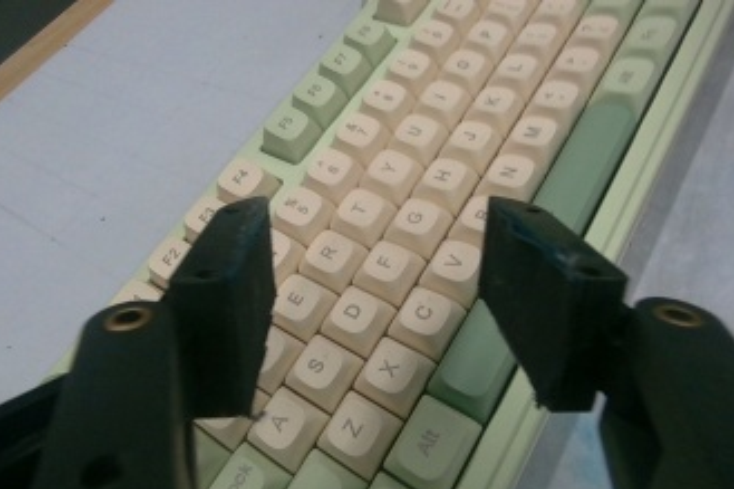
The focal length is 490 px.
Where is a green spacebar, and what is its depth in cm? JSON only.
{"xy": [570, 193], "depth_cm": 15.0}
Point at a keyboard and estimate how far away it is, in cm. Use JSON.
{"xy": [469, 99], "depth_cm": 18.2}
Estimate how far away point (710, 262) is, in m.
0.16
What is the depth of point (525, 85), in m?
0.18
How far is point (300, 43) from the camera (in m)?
0.28
